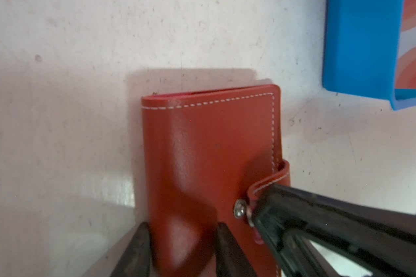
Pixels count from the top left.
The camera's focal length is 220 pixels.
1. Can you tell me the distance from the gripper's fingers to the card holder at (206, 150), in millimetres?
Roughly 39 mm.
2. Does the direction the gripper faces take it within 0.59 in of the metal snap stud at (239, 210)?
no
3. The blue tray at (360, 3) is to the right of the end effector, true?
yes
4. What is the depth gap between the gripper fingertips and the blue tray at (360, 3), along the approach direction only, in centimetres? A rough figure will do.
8 cm more.
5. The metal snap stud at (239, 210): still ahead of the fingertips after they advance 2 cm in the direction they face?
no
